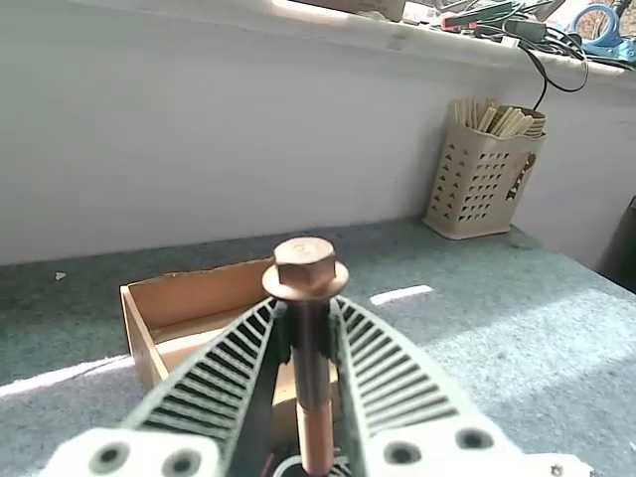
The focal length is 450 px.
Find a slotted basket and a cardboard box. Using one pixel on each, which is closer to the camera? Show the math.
Slotted basket: at (484, 169), depth ≈ 62.8 cm
Cardboard box: at (175, 312), depth ≈ 38.9 cm
Depths: 38.9 < 62.8
Closer: cardboard box
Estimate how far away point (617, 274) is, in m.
1.210
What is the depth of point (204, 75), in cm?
44.3
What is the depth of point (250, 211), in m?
0.546
